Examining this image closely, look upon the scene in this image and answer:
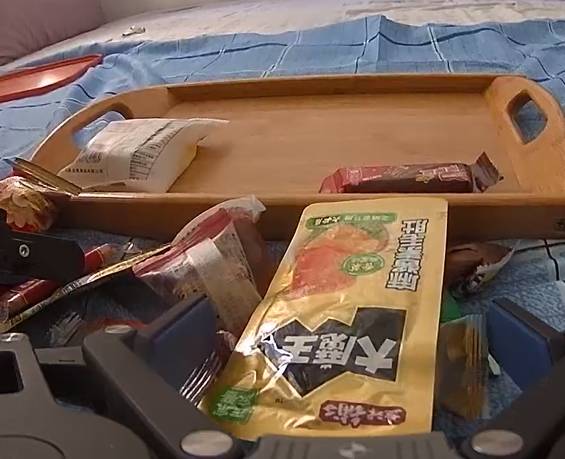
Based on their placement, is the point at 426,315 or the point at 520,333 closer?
the point at 520,333

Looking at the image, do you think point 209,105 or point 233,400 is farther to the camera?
point 209,105

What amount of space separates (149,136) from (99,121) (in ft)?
0.443

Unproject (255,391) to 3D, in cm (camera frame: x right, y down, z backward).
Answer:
(-0.8, 4.3, -12.7)

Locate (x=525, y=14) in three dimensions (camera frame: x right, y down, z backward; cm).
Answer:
(51.5, -46.1, -90.8)

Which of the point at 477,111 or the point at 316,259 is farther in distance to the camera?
the point at 477,111

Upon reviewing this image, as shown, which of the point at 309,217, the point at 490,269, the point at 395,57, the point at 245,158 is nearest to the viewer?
the point at 490,269

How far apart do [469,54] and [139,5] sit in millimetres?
1575

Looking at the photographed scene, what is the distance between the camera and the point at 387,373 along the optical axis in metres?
0.131

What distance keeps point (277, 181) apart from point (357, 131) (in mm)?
91

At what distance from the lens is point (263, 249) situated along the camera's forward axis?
0.214 meters

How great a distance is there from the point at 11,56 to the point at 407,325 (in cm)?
159.4

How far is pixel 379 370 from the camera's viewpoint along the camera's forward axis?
0.432 ft

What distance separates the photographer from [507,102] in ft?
1.128

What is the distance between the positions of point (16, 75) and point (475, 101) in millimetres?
945

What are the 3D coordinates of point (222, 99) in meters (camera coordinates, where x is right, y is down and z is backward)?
(-0.060, -0.125, -0.472)

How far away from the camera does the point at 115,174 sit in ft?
0.984

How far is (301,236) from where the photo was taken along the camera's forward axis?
0.678ft

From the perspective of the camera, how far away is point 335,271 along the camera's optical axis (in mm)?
176

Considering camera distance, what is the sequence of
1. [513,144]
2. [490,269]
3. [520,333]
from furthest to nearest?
[513,144] > [490,269] > [520,333]

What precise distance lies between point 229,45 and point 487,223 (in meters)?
0.611

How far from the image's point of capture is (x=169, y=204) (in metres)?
0.252

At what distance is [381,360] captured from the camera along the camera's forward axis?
0.135 m
